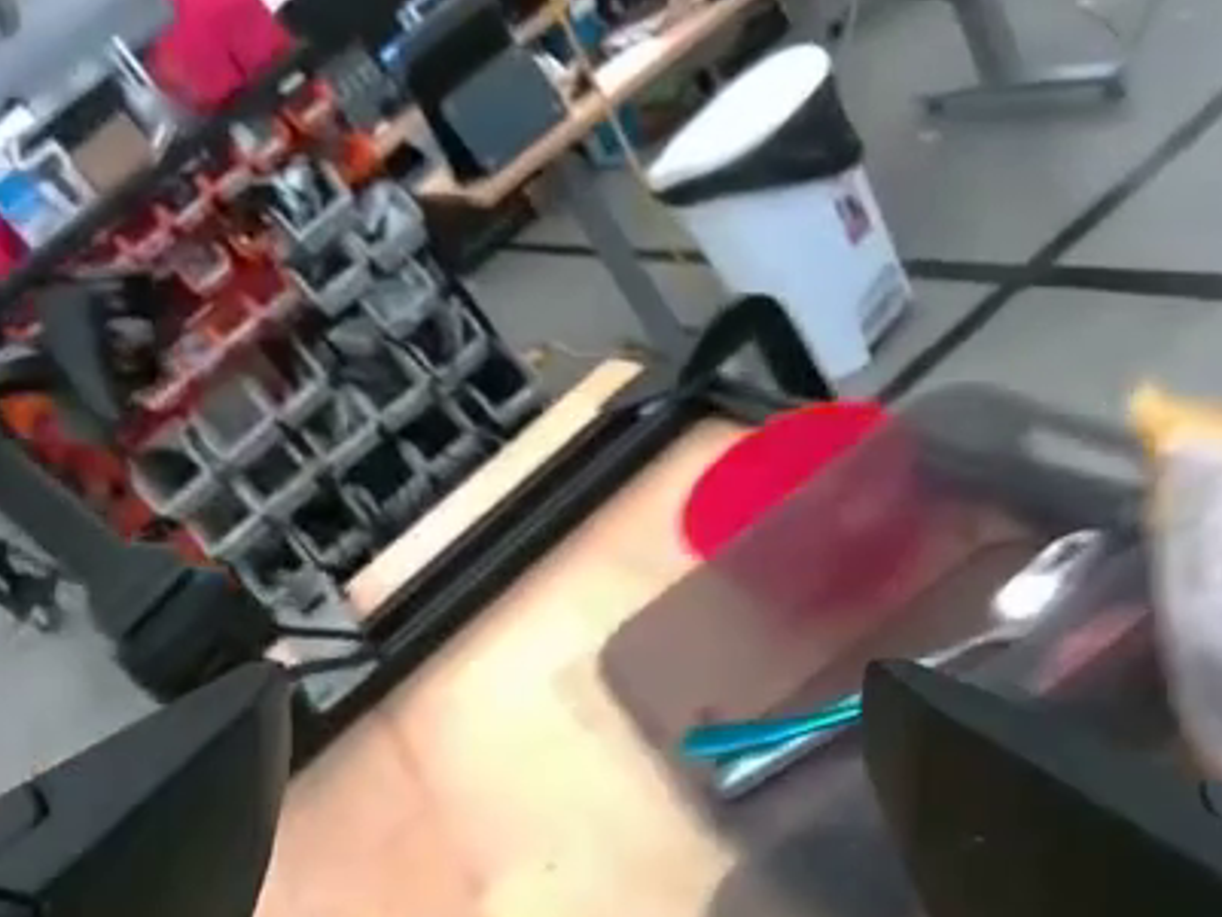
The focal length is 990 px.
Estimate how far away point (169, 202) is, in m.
2.06
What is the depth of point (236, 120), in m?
2.04
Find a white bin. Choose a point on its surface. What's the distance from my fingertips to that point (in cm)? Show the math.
Where the fingertips would meet: at (573, 698), depth ≈ 10.9 cm
White bin: at (760, 184), depth ≈ 196.7 cm
Forward = object depth - fingertip depth = 196.7 - 10.9 = 185.8 cm
Right of the fingertips ≈ 55.6 cm
Down from the fingertips ≈ -71.4 cm
Total distance = sqrt(forward^2 + right^2 + down^2) = sqrt(185.8^2 + 55.6^2 + (-71.4)^2) = 206.7 cm
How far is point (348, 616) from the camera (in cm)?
73.0
